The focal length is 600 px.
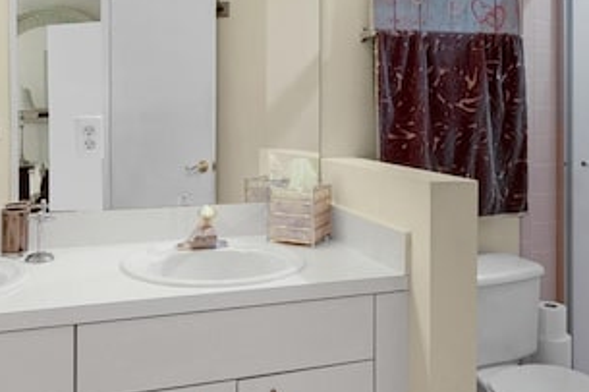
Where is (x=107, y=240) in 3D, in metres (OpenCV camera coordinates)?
(-0.56, 0.13, 1.82)

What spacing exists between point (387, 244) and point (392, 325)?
203 millimetres

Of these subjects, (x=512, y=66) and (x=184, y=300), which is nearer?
(x=184, y=300)

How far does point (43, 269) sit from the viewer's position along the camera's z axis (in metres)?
1.55

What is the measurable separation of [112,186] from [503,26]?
1.49 m

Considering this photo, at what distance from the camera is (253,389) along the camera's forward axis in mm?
1446

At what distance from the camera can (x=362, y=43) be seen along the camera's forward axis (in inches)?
81.0

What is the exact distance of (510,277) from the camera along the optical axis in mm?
2029

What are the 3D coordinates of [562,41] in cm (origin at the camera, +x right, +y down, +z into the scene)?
(104, -60, 232)

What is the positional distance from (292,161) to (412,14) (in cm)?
66

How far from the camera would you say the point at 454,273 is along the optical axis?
1.50 metres

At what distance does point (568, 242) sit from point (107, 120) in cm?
179

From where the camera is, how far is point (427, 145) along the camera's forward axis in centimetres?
209

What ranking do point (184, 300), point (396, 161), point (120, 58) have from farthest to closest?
point (396, 161) > point (120, 58) > point (184, 300)

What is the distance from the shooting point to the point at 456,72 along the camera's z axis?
2121 millimetres

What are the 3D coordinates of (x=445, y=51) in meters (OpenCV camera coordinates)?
(0.53, -0.52, 2.09)

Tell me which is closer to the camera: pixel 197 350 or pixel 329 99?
pixel 197 350

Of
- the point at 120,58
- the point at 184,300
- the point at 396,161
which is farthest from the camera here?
the point at 396,161

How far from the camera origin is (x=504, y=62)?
86.1 inches

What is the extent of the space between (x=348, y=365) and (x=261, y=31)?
104cm

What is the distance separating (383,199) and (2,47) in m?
1.14

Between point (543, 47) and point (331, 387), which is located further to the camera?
point (543, 47)

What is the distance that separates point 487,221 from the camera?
2.31 meters
